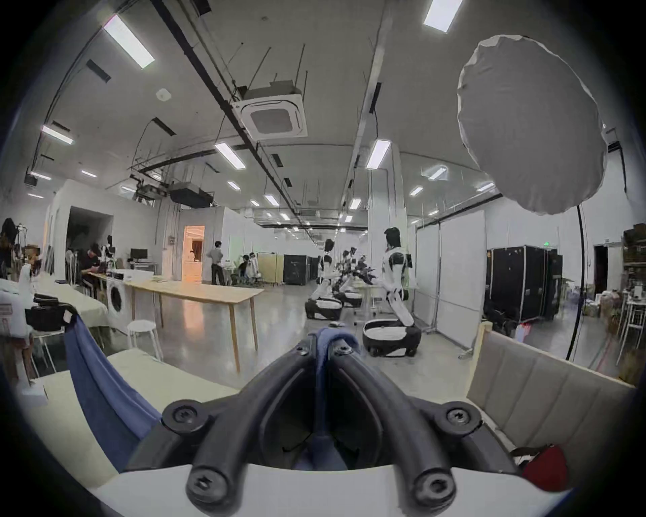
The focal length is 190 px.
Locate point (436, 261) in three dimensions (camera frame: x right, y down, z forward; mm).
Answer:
(1867, 50, 2798)

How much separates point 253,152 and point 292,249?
4388 mm

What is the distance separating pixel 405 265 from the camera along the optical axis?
2.021 metres

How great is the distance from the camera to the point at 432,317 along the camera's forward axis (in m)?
2.734

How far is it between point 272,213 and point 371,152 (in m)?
5.419

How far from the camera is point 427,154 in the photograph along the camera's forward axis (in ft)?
18.038

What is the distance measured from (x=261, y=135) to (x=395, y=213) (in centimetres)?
433.2

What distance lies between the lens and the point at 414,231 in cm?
372.9

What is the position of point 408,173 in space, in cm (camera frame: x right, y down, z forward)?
(320.3, -320.2, 626.4)

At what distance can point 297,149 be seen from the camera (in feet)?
19.486

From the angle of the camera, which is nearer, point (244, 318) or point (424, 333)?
point (424, 333)

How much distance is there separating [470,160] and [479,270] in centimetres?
603.7

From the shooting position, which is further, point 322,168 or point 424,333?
point 322,168

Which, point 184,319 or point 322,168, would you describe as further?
point 322,168

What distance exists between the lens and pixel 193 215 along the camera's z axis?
245.39 inches

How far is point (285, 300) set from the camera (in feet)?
17.474

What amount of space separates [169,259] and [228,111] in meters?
6.191

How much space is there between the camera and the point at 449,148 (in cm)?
472.3

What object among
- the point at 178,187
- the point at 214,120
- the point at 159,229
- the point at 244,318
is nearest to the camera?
the point at 244,318

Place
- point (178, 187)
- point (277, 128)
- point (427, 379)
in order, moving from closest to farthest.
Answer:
1. point (427, 379)
2. point (277, 128)
3. point (178, 187)

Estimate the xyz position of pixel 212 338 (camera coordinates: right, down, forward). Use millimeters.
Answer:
(-1570, 1139, 2271)

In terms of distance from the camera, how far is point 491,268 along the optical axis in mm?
2973

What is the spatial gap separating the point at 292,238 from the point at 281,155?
3.299 metres
